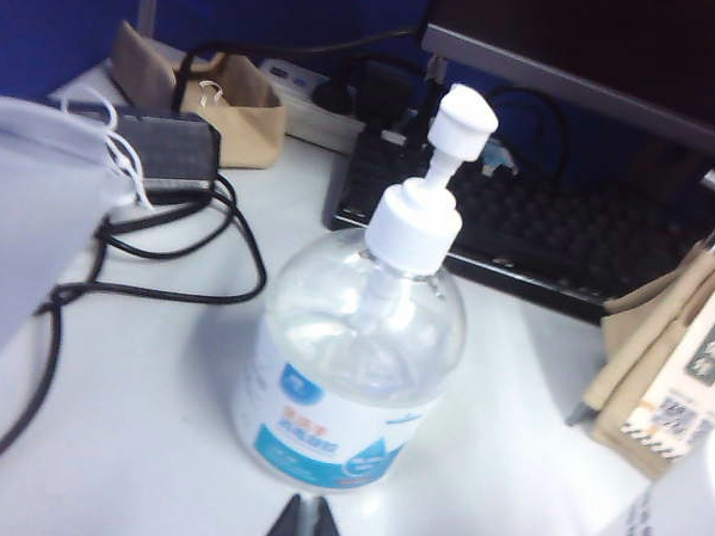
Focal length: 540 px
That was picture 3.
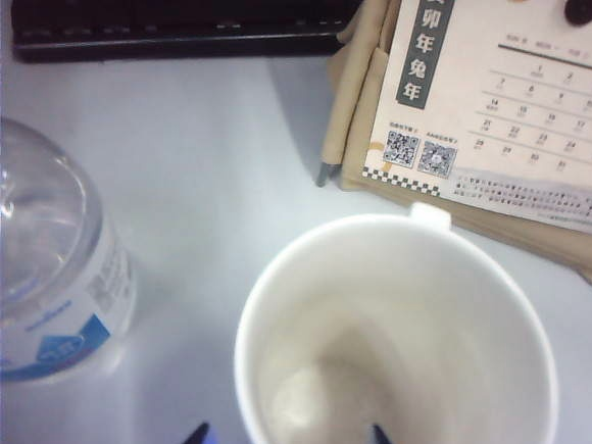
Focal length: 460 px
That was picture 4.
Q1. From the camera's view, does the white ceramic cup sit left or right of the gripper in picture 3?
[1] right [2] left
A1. [1]

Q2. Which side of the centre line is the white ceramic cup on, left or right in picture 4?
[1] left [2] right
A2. [2]

